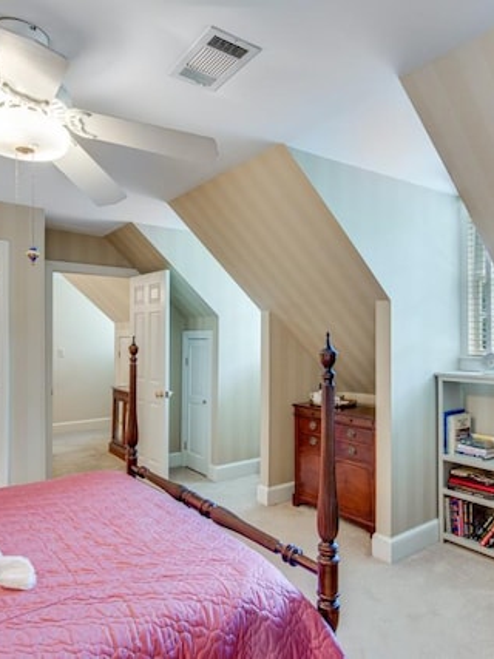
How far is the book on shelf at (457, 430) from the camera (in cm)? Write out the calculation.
Endpoints: (455, 409), (455, 451)
Real size: about 29.6 cm
Size in pixels = 451 - 409 = 42 px
Focal length: about 480 px
Distance from the camera = focal length * real size / size in pixels = 480 * 29.6 / 42 = 338.3 cm
